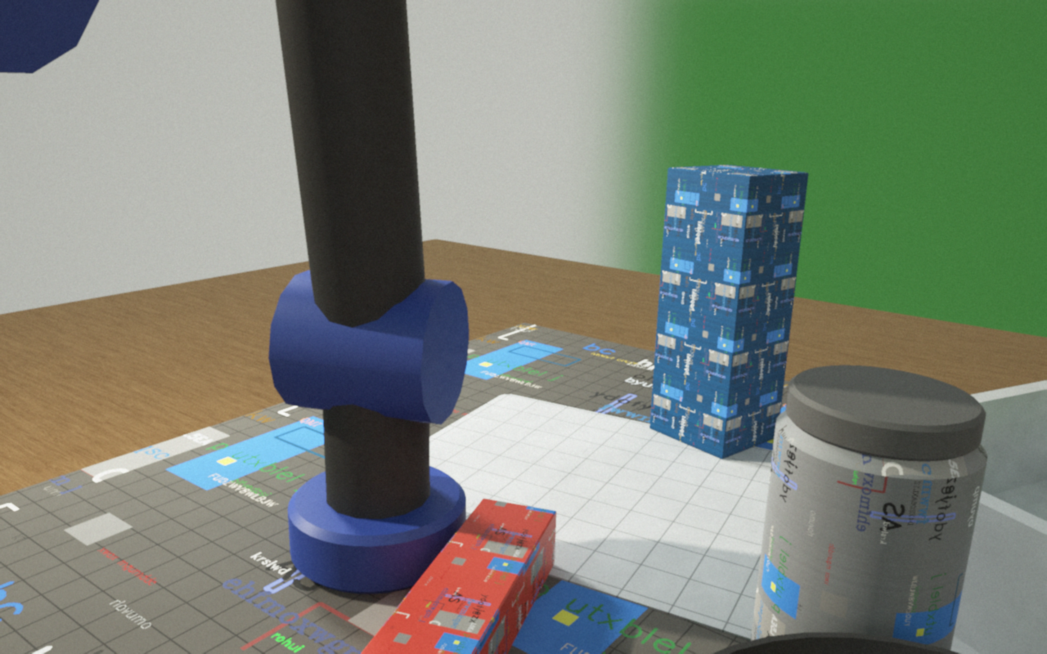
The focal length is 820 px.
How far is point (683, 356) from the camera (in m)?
0.63
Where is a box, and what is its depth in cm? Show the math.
Position in the image: (725, 304)
Edges: (711, 454), (738, 166)
Size in the image = √((738 - 711)² + (454 - 166)²) = 289 px
True size ≈ 21.4 cm
Depth = focal length × true size / size in the image = 820 × 21.4 / 289 = 60.7 cm
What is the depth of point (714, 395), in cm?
61.0
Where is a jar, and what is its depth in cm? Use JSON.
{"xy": [870, 506], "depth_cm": 32.0}
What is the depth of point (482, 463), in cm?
59.9
